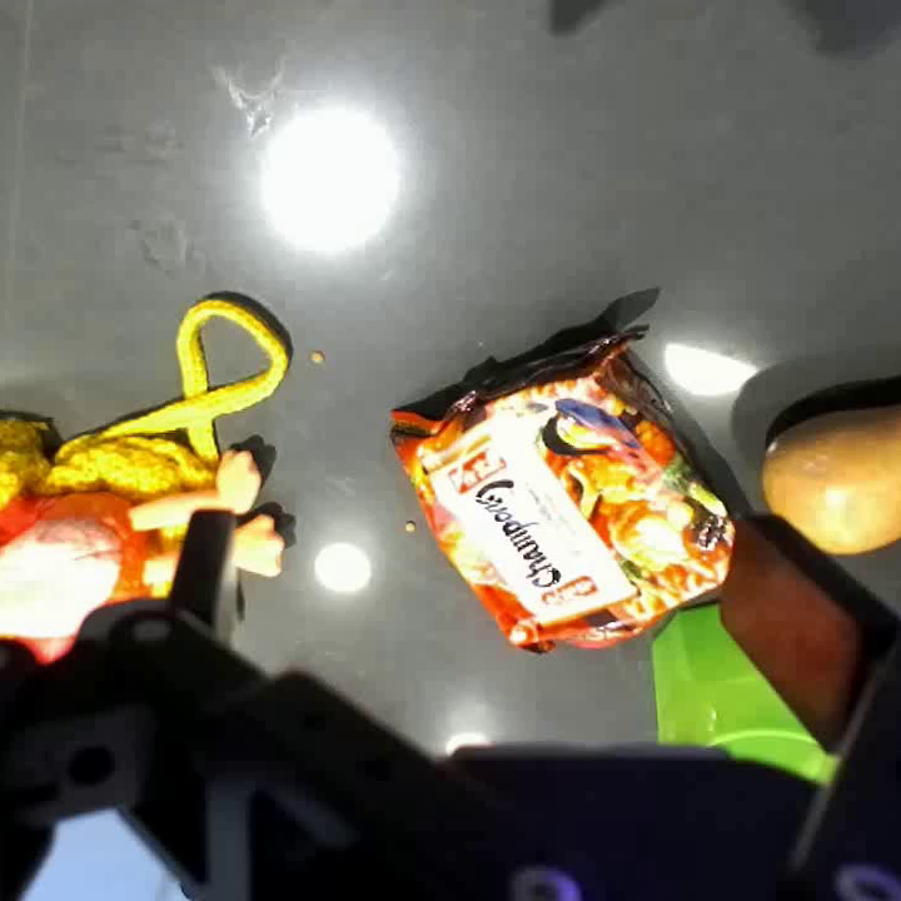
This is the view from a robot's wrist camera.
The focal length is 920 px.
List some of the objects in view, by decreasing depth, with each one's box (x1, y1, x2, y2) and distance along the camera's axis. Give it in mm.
orange snack packet: [392, 328, 735, 651], 452 mm
green plastic cup: [652, 604, 836, 782], 448 mm

